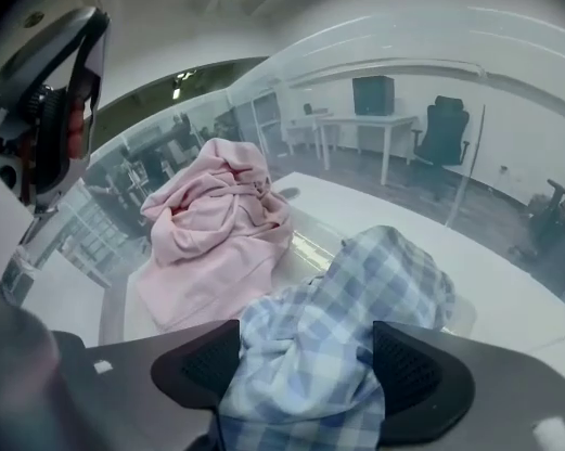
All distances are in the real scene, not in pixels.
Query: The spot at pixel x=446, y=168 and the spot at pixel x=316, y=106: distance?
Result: Approx. 249.4 centimetres
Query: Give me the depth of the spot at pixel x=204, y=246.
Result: Approx. 24.2 centimetres
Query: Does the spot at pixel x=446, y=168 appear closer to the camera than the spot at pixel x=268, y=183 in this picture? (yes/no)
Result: No
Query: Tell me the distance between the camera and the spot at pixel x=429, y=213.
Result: Approx. 118.0 centimetres
